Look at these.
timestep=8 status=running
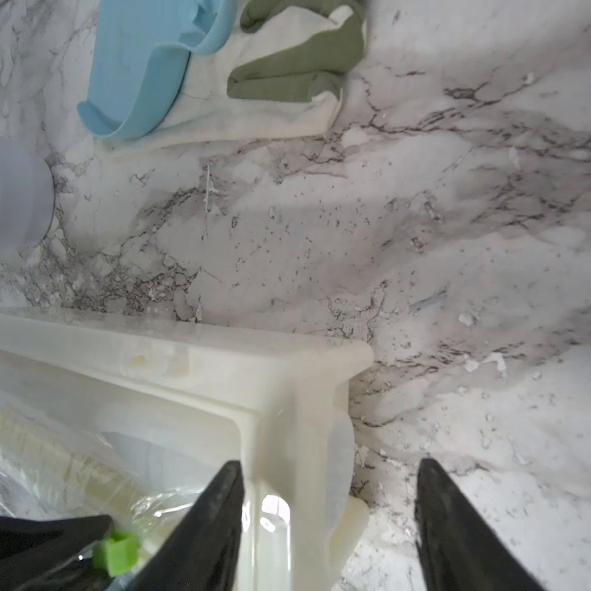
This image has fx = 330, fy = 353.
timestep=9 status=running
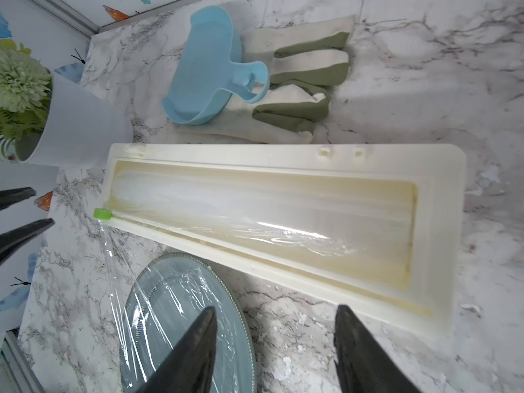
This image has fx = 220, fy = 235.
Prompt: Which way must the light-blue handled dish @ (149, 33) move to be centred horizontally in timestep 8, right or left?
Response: Right.

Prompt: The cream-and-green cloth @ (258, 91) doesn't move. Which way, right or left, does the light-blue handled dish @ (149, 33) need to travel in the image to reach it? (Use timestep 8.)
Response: Right.

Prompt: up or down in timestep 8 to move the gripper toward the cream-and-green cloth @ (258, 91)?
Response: Up.

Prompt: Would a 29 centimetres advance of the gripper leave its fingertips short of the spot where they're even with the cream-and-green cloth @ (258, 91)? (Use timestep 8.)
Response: No.

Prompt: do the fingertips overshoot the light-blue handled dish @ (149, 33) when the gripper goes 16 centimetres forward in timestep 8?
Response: No.

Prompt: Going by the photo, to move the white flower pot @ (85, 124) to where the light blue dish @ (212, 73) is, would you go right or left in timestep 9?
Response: Right.

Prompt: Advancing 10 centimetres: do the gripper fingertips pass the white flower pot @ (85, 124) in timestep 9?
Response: No.

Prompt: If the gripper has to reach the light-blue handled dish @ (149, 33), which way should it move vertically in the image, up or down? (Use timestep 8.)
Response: Up.

